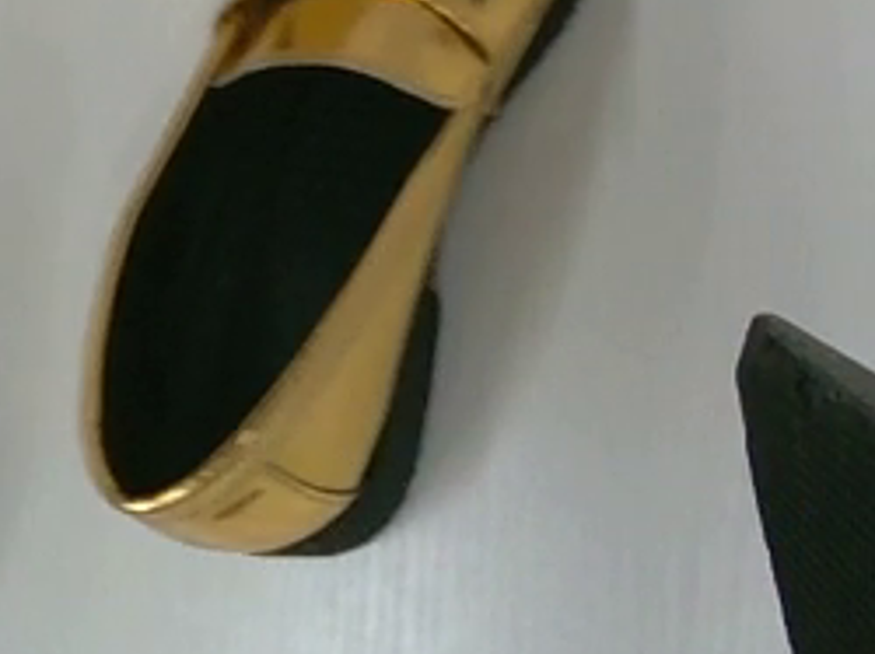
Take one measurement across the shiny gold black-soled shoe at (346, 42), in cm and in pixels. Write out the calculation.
True size ≈ 7.3 cm
Edge pixels: (233, 3), (500, 96)
Apparent size = √((500 − 233)² + (96 − 3)²) = 283 px
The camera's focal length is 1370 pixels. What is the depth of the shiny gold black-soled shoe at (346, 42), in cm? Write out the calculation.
Depth = focal length × true size / apparent size = 1370 × 7.3 / 283 = 35.3 cm
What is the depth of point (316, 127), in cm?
33.7
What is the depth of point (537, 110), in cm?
40.0
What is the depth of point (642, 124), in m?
0.390
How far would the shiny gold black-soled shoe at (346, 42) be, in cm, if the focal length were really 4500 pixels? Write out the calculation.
Depth = focal length × true size / apparent size = 4500 × 7.3 / 283 = 116.1 cm
